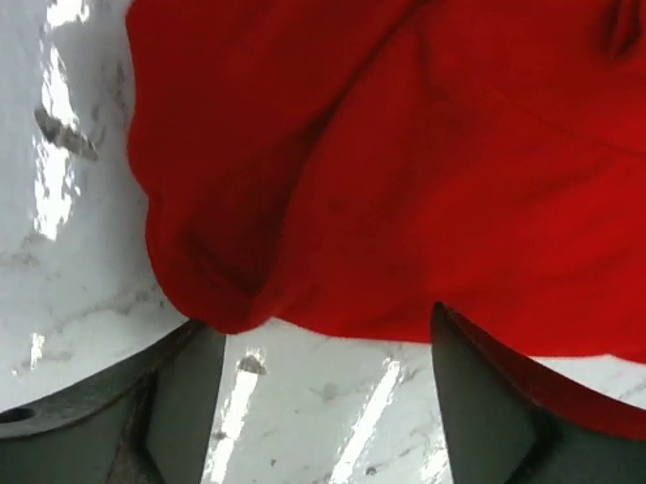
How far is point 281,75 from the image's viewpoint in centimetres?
11.9

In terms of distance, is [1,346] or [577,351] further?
[577,351]

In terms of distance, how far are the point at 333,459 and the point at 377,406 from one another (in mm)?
31

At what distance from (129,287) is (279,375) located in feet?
0.189

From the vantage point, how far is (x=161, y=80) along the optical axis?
0.372ft

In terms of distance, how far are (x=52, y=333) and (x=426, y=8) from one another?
0.422 feet

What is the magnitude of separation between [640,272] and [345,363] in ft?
0.348

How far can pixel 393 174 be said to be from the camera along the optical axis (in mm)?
137

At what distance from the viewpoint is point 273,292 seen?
0.140 m

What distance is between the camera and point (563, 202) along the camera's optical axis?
5.90 inches

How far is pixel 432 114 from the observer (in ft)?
0.432

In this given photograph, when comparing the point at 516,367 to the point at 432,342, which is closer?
the point at 516,367

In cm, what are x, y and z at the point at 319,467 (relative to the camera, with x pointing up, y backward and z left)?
(-8.9, -19.9, 0.2)

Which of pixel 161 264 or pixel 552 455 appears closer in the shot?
pixel 552 455

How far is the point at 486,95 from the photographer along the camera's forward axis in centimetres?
13.1

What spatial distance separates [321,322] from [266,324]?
0.055 ft

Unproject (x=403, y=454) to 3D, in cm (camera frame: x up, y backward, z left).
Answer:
(-8.8, -20.8, -3.3)

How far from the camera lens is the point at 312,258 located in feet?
0.465

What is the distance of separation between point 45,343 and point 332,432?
103 mm

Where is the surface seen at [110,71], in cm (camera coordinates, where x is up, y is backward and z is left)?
(3.7, -11.2, 4.6)

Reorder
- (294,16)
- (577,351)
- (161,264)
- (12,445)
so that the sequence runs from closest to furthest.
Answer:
(12,445) < (294,16) < (161,264) < (577,351)

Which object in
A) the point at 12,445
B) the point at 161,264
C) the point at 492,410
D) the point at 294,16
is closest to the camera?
the point at 12,445

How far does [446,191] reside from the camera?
0.461 feet
